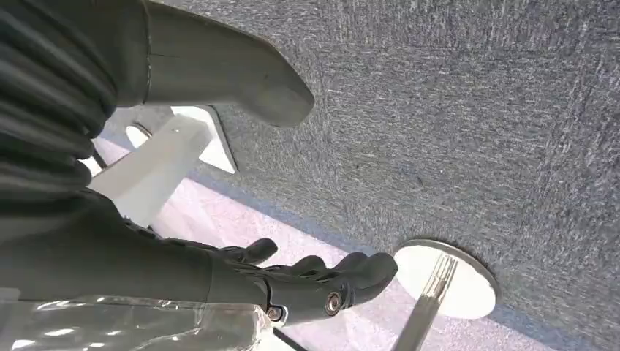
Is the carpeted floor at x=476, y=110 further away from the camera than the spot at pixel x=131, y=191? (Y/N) N.
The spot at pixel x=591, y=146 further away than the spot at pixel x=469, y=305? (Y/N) N.
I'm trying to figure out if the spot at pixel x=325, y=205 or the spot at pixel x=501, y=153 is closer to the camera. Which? spot at pixel x=501, y=153
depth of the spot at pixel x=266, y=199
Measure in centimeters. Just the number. 139.4
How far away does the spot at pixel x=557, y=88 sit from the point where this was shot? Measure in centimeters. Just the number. 54.5
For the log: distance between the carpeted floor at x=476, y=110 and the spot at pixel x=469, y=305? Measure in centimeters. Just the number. 69.1
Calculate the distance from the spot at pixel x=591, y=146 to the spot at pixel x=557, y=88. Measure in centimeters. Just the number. 13.3
